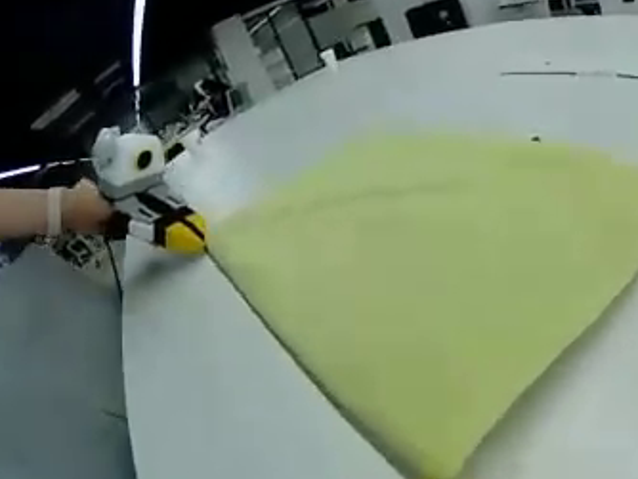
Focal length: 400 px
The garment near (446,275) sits 18.4 centimetres from the camera.
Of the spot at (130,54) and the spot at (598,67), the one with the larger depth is the spot at (130,54).
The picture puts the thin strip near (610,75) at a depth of 34.1 centimetres.
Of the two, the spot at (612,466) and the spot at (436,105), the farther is the spot at (436,105).
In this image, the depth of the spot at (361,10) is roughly 332.2 centimetres.
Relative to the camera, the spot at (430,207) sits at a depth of 24.6 centimetres.
